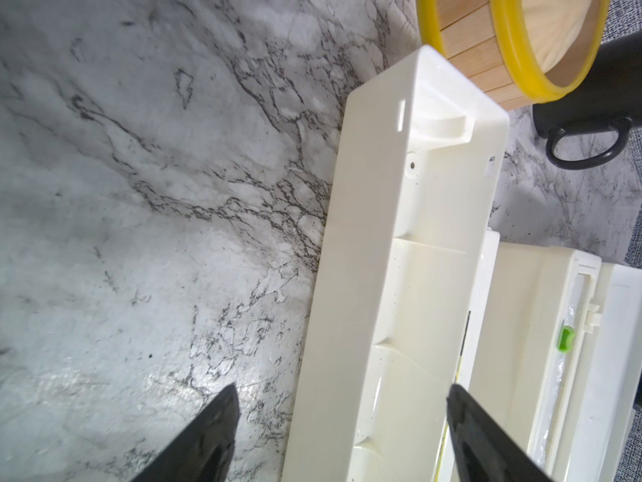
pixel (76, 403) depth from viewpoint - 132 mm
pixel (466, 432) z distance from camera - 81 mm
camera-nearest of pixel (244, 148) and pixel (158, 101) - pixel (158, 101)
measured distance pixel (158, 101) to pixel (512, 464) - 179 mm
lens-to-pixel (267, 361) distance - 176 mm
